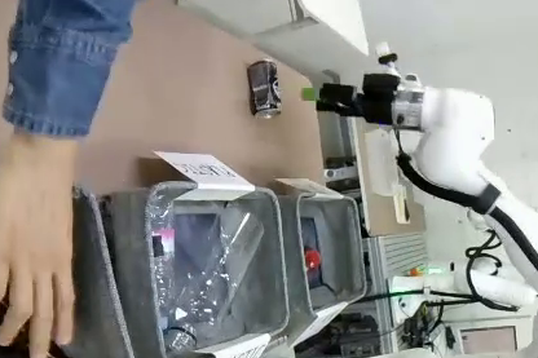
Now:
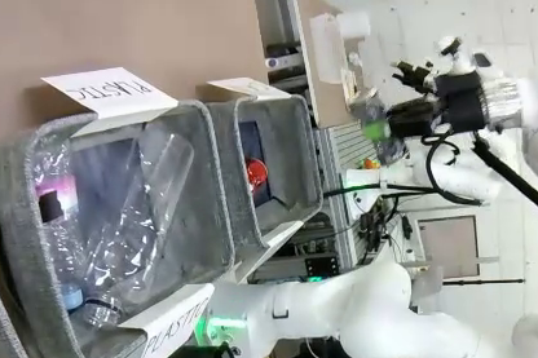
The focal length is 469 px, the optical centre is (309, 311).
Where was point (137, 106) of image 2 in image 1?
[225, 185]
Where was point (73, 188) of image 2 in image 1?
[172, 238]
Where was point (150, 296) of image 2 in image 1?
[218, 338]
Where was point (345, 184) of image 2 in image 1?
[391, 289]
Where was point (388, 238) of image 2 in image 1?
[431, 345]
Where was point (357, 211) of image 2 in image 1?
[402, 315]
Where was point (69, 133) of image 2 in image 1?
[174, 195]
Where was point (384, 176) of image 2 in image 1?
[428, 283]
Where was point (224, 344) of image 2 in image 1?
out of view
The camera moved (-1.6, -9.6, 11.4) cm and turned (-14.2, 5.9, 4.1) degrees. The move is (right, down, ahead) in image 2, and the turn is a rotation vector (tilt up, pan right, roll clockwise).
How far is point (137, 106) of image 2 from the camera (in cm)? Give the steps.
In image 1: (225, 185)
Lens distortion: too large to triangulate
Depth ≈ 42.6 cm
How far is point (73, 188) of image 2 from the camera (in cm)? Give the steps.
In image 1: (172, 238)
Lens distortion: too large to triangulate
Depth ≈ 38.9 cm
